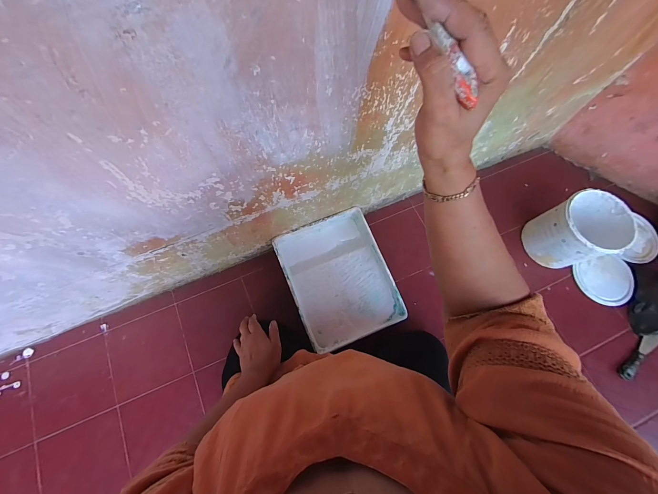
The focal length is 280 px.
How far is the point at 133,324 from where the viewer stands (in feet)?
2.57

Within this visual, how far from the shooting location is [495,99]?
22.4 cm

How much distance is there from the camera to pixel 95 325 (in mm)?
774

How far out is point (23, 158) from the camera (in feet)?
1.05

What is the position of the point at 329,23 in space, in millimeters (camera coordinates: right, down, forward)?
(0, -258, 323)

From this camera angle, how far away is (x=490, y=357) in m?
0.28

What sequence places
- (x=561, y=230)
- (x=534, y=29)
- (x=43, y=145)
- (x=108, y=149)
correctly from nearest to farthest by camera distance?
(x=43, y=145), (x=108, y=149), (x=534, y=29), (x=561, y=230)

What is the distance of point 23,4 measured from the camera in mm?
216

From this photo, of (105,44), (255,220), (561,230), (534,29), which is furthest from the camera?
(561,230)

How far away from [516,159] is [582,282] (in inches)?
17.78

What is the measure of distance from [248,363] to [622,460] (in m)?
0.52

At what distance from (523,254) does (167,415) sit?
1.12m

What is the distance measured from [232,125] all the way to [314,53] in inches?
5.74

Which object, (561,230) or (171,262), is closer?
(171,262)

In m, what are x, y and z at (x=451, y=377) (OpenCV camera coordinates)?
(0.142, 0.152, 0.324)

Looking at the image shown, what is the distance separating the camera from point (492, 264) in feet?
1.00

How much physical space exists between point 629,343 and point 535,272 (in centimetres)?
29.8

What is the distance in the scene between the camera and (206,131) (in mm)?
390

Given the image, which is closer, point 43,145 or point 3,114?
point 3,114

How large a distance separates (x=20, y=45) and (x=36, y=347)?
2.797 ft

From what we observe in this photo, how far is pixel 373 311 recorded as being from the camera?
31.43 inches

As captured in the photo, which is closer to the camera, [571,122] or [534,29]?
[534,29]

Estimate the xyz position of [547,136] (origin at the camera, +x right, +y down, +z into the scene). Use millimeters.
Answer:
(745, -378, 956)
